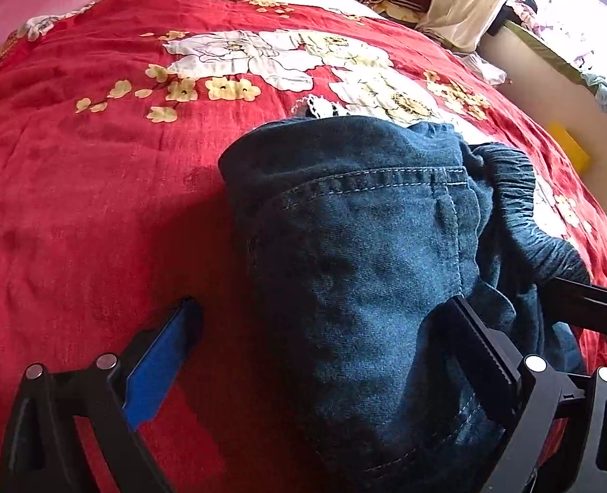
- Where along the depth axis is the spot at pixel column 327, row 187, counting from the camera? No need to be exact.
- 9 cm.
- Does the spot at pixel column 249, row 124 appear closer to the camera than the spot at pixel column 457, row 414 in this picture? Write 1 for yes and 0 for no.
- 0
- Estimate the camera's range to the spot at pixel column 293, row 129. No need to be exact.
- 10 cm.
- Of the spot at pixel column 107, row 240 and the spot at pixel column 346, row 240, which one is farther from the camera?
- The spot at pixel column 107, row 240.
